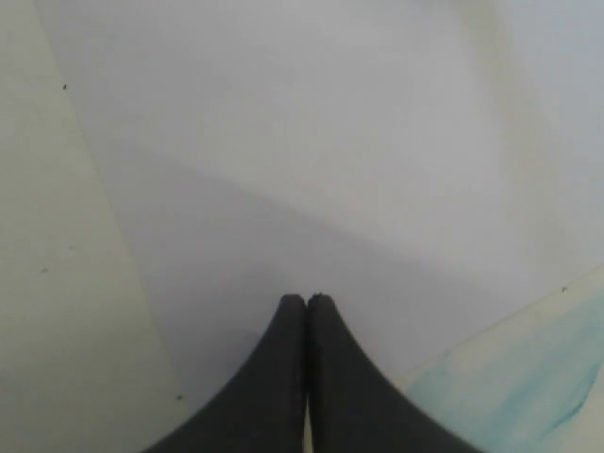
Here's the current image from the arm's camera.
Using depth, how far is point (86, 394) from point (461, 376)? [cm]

I'd say 10.3 cm.

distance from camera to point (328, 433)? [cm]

6.3 cm or so.

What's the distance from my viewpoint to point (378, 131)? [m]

About 0.156 m from the camera.

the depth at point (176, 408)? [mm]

The depth is 118 mm.

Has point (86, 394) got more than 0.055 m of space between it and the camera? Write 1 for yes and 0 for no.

1

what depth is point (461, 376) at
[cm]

13.8 cm or so.

